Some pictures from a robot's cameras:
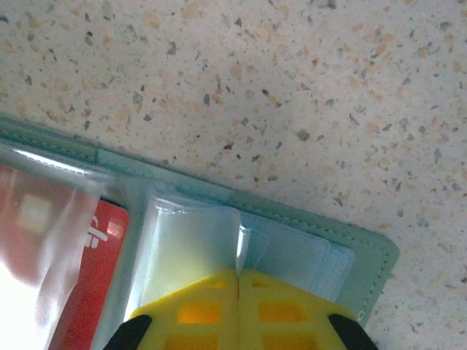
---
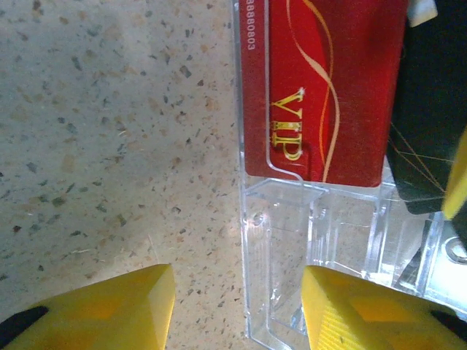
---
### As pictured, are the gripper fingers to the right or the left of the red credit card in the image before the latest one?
right

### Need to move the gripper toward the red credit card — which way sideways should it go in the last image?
right

